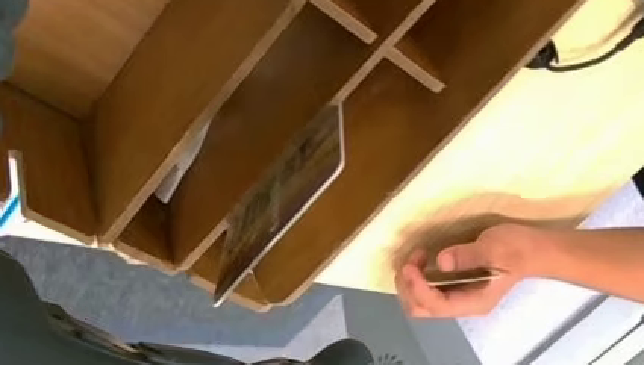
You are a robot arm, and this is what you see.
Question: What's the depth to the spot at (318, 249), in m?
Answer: approx. 0.219 meters

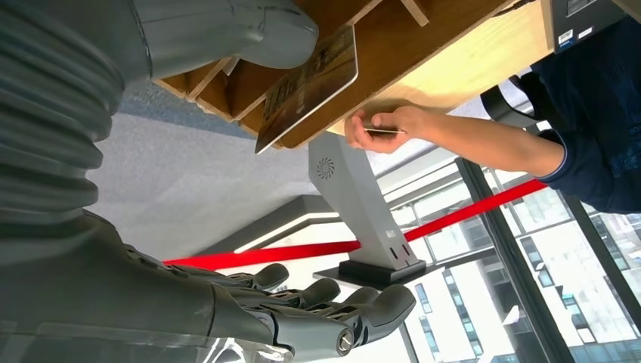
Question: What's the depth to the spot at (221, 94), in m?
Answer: approx. 0.174 meters

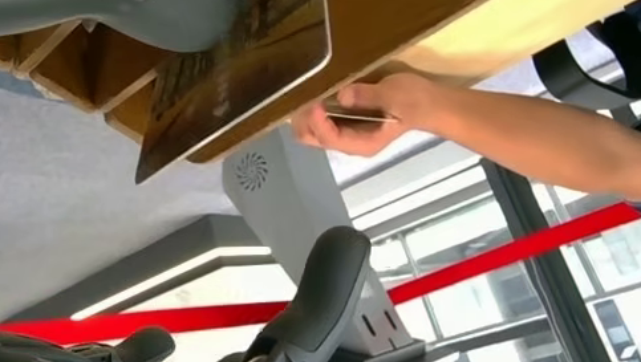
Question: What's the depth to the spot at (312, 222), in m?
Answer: approx. 1.287 meters

